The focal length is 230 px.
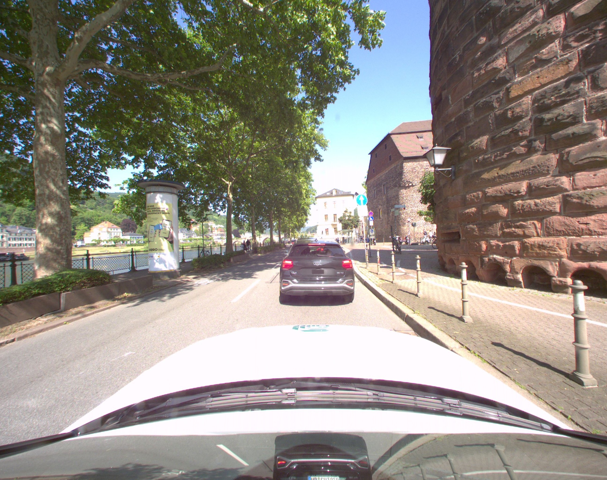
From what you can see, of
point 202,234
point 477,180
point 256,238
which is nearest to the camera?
point 477,180

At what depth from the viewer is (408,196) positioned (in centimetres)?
3880

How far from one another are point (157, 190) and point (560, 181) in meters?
12.8

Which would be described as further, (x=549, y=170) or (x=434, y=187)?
(x=434, y=187)

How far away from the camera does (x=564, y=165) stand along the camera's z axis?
4.38 m

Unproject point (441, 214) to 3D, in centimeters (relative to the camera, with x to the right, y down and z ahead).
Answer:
(436, -79, 739)

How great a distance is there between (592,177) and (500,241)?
1822 millimetres

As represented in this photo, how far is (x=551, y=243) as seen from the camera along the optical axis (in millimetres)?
4574

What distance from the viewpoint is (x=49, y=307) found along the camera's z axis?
5095 millimetres

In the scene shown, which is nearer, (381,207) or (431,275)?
(431,275)

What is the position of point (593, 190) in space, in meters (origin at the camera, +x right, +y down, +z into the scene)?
(5.18, -0.86, 4.12)

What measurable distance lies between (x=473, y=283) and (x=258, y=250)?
76.9 feet

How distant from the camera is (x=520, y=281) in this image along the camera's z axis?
510 cm

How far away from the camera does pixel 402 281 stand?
6562mm

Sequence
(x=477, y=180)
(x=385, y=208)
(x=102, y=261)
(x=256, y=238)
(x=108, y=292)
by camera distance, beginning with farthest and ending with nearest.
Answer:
(x=385, y=208) → (x=256, y=238) → (x=102, y=261) → (x=108, y=292) → (x=477, y=180)

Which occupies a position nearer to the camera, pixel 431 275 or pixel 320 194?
pixel 431 275

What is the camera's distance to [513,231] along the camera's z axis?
510cm

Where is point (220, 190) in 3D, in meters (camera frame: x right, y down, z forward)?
(-8.84, -4.78, 23.08)

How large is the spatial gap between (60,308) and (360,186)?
11.0m

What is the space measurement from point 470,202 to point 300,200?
31.9 m

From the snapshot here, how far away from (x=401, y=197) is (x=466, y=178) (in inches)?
1427

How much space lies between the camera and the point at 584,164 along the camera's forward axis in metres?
4.21

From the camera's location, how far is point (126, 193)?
1885 cm
